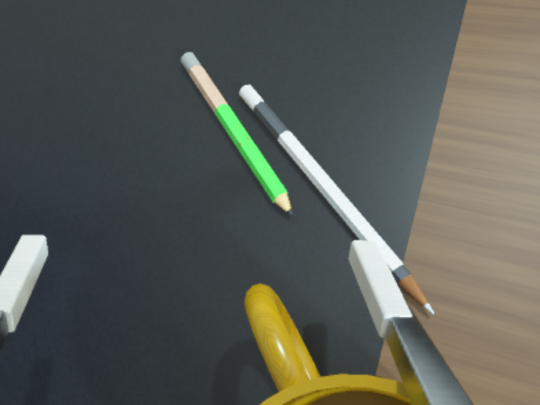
Q: fingertip offset to the pencil seen at <237, 132> in gripper frame, in cm?
A: Expressed in the hand's own frame, the displacement to the pencil seen at <237, 132> is 1.8 cm right, 0.3 cm up and 9.1 cm forward.
Q: Q: in the gripper frame, how should the end effector translate to align with the spot at <370, 324>, in cm?
A: In the wrist camera view, aligning the jaws with the spot at <370, 324> takes a move of 6.9 cm right and 4.9 cm down.
Q: Would a 12 cm advance of the TCP along its approach vector fall short of the pencil seen at <331, 192>?
A: no
Q: Forward distance along the tool axis, fingertips to the spot at <370, 324>, in cm?
A: Moving straight along its axis, the tool tip reaches the level of the spot at <370, 324> after 1.6 cm.
Q: Is the pencil seen at <331, 192> positioned to the left or right of the gripper in this frame?
A: Aligning the TCP with the pencil seen at <331, 192> requires a shift to the right.
